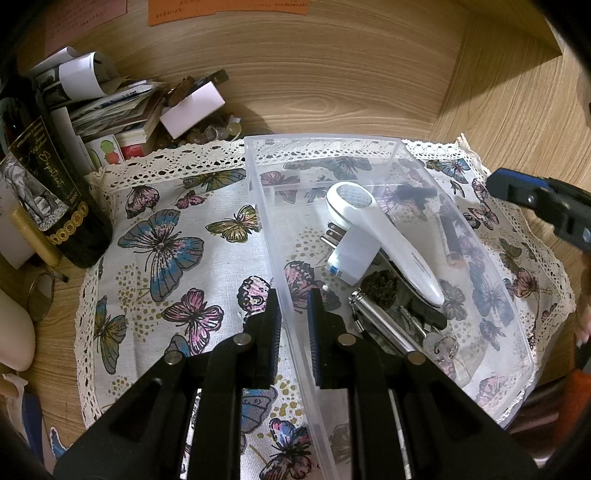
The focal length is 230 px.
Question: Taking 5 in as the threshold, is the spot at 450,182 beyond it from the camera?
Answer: Yes

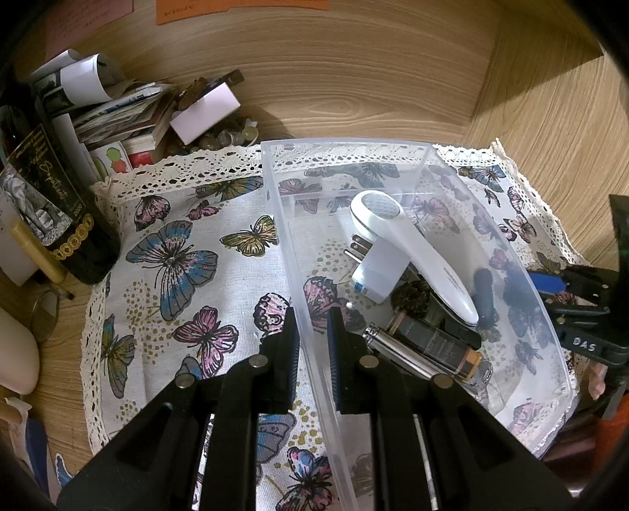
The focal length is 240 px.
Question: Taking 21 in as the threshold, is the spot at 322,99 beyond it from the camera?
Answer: No

